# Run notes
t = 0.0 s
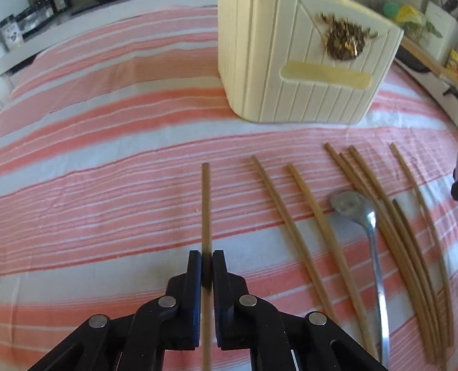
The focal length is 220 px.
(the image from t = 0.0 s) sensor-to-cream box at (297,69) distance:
15.5 cm
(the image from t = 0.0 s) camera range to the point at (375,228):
15.2 cm
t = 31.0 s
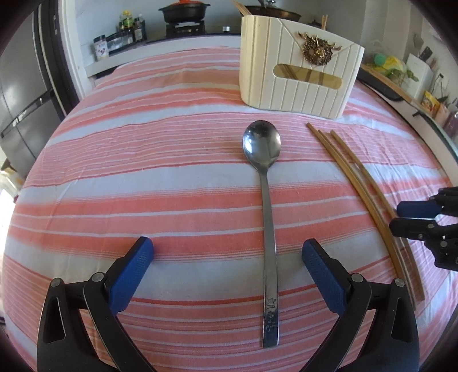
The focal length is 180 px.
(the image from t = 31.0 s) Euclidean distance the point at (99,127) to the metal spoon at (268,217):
24.5 cm
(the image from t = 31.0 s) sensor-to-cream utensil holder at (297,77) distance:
17.0 cm
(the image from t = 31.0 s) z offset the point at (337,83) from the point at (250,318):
8.4 cm
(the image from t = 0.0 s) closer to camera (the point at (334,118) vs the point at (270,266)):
the point at (270,266)
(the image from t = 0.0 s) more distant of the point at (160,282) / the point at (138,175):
the point at (138,175)
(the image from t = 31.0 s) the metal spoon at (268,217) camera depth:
12.2 cm
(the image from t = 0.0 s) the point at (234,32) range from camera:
14.8 cm
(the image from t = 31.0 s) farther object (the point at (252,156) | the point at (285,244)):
the point at (252,156)
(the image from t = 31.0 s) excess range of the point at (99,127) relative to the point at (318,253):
10.6 cm
